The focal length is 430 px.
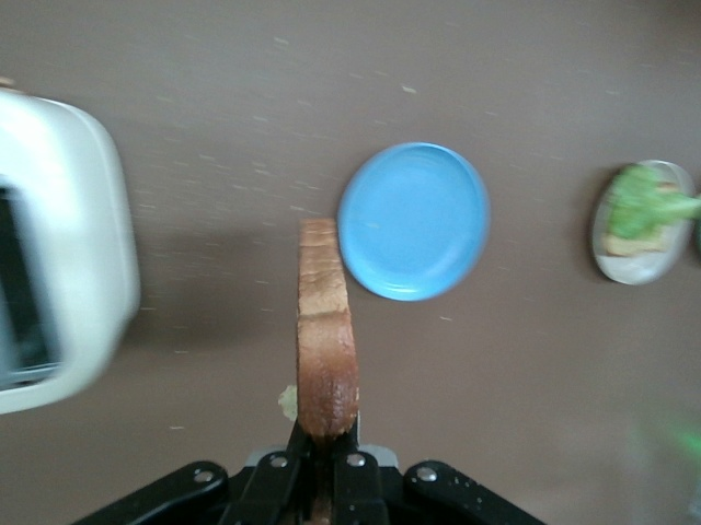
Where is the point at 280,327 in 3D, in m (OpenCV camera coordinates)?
(-0.092, 0.075, 0.528)

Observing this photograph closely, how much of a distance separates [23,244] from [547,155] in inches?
23.69

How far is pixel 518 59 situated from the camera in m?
0.541

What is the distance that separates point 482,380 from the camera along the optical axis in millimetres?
665

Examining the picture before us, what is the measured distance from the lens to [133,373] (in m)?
0.481

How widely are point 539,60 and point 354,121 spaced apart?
270 mm

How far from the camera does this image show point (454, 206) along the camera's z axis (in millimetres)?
551

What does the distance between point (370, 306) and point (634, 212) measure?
0.415 meters

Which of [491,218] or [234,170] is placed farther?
[491,218]

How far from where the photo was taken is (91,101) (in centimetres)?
40.0

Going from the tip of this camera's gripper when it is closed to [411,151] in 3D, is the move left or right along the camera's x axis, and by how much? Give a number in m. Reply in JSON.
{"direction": "right", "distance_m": 0.078}

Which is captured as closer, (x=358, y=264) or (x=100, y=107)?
(x=100, y=107)

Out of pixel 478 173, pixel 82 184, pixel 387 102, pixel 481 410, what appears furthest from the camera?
pixel 481 410

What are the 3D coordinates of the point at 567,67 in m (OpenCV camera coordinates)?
(0.288, -0.271, 0.568)

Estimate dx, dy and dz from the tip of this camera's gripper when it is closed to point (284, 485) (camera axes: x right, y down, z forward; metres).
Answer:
(-0.007, -0.008, -0.059)

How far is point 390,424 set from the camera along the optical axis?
0.627 metres

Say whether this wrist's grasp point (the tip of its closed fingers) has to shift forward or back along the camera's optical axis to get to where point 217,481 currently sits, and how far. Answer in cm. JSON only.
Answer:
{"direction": "back", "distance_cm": 5.7}

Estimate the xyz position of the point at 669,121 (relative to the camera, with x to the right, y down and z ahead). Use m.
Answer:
(0.491, -0.227, 0.655)

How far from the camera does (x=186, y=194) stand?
450 mm

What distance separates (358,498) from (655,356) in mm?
913

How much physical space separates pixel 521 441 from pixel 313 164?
1.949ft

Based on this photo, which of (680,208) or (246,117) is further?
(680,208)

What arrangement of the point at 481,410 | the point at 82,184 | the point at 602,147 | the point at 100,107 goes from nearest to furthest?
the point at 82,184
the point at 100,107
the point at 602,147
the point at 481,410

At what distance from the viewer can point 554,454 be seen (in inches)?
30.41

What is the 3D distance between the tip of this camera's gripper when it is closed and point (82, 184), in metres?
0.258

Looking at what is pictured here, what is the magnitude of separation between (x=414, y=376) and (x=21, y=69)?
56.7 cm

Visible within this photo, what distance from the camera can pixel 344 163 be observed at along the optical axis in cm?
50.0
